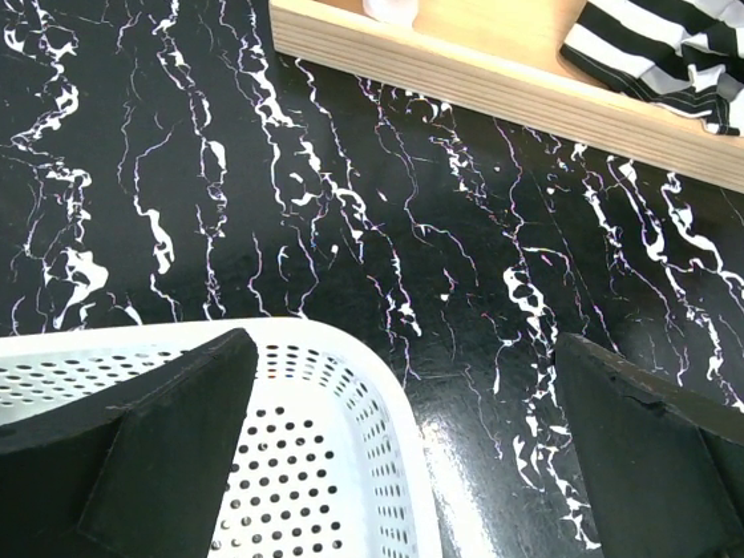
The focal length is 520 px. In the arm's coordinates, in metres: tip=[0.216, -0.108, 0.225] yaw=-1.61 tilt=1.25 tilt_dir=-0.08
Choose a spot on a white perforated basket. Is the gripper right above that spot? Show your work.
White perforated basket: pixel (327, 504)
Where the gripper would land: (372, 405)
Gap right in the picture ≈ -0.021 m
Gap up in the picture ≈ -0.053 m
Picture right, in the arm's axes = (cos(yaw), sin(yaw)) = (cos(-1.61), sin(-1.61)) = (-0.039, -0.999)
Picture up, in the arm's axes = (-sin(yaw), cos(yaw)) = (0.999, -0.039)
Move = gap right * picture right + gap up * picture up = -0.021 * (-0.039, -0.999) + (-0.053) * (0.999, -0.039) = (-0.052, 0.023) m
Target = tip + move = (0.216, -0.108) + (-0.052, 0.023) = (0.164, -0.085) m
Distance to move = sqrt((-0.052)^2 + 0.023^2) = 0.057 m
Lined up (within 0.02 m)? 0.057 >= 0.02, so no
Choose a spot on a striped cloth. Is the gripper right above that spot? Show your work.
Striped cloth: pixel (718, 36)
Where the gripper would land: (372, 405)
Gap right in the picture ≈ 0.256 m
Gap up in the picture ≈ 0.284 m
Picture right, in the arm's axes = (cos(yaw), sin(yaw)) = (cos(-1.61), sin(-1.61)) = (-0.039, -0.999)
Picture up, in the arm's axes = (-sin(yaw), cos(yaw)) = (0.999, -0.039)
Move = gap right * picture right + gap up * picture up = 0.256 * (-0.039, -0.999) + 0.284 * (0.999, -0.039) = (0.274, -0.267) m
Target = tip + move = (0.216, -0.108) + (0.274, -0.267) = (0.490, -0.375) m
Distance to move = sqrt(0.274^2 + (-0.267)^2) = 0.383 m
Lined up (within 0.02 m)? 0.383 >= 0.02, so no
